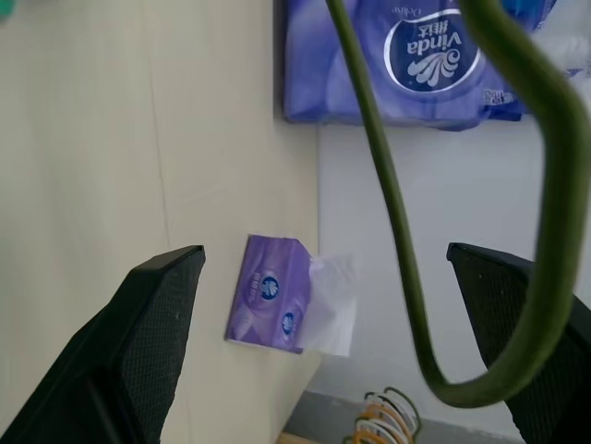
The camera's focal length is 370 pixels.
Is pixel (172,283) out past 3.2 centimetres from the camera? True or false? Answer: true
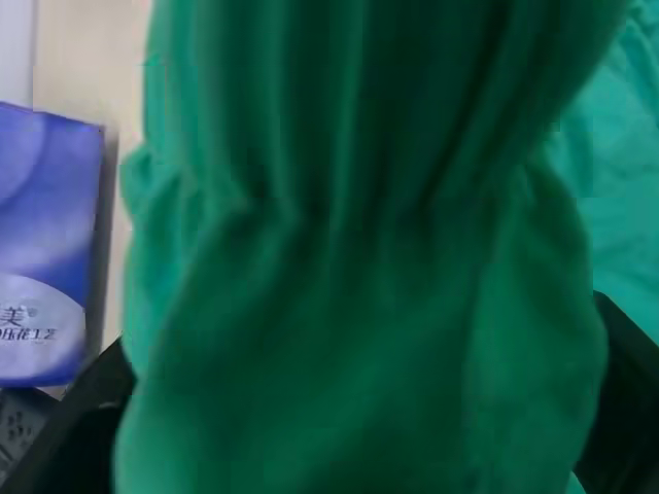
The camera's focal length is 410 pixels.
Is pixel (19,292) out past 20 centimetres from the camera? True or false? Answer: true
